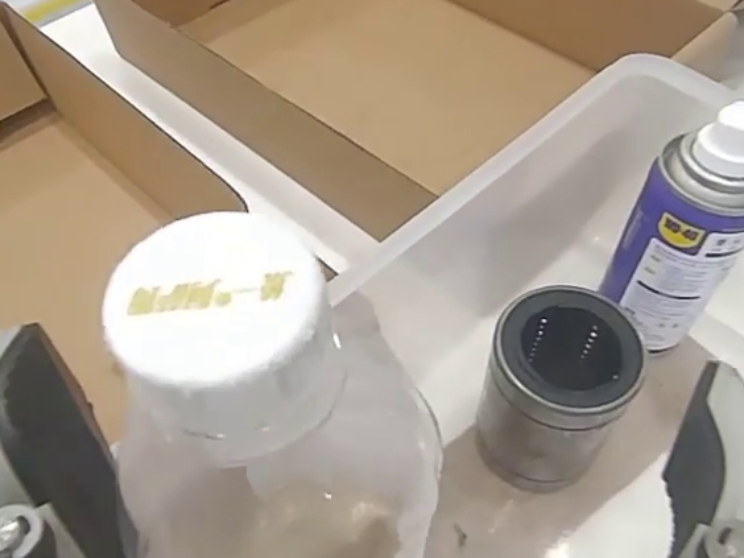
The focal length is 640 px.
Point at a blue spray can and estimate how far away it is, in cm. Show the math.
Location: (689, 228)
Endpoints: (642, 187), (742, 254)
Span in pixels = sqrt((742 - 642)^2 + (254 - 187)^2) = 120 px
Physical span ≈ 4.2 cm
Distance from the camera = focal length * physical span / span in pixels = 640 * 4.2 / 120 = 22.4 cm
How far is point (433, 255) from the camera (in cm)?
22.3
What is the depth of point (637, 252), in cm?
24.2
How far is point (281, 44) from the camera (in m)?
0.430
